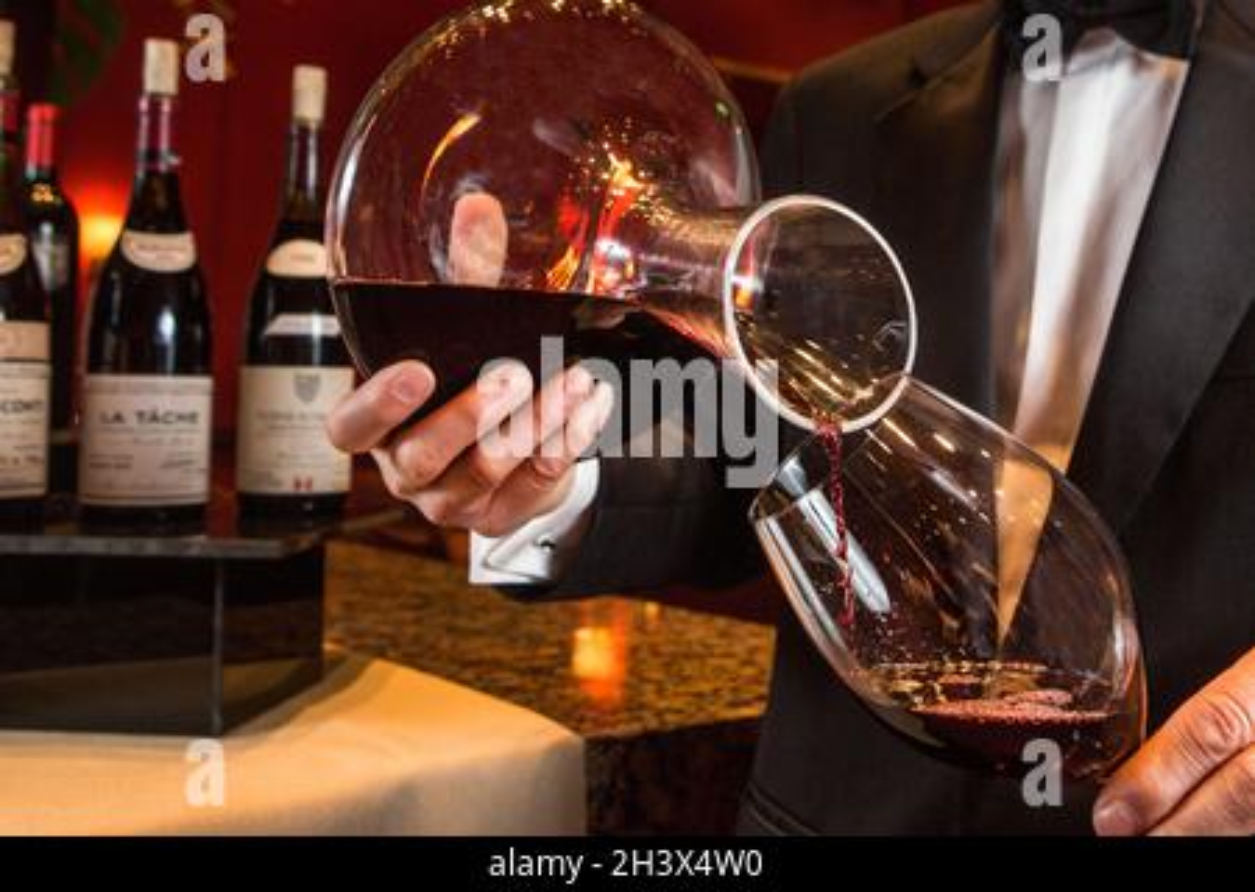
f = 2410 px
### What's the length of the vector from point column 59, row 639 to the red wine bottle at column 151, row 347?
0.24 m

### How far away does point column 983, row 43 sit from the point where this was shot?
1.48 m

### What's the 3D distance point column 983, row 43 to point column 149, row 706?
0.64 m

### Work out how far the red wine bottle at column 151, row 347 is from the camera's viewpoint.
1.56 m

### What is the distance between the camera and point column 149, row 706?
1.40 m

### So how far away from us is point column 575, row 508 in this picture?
1.41 m

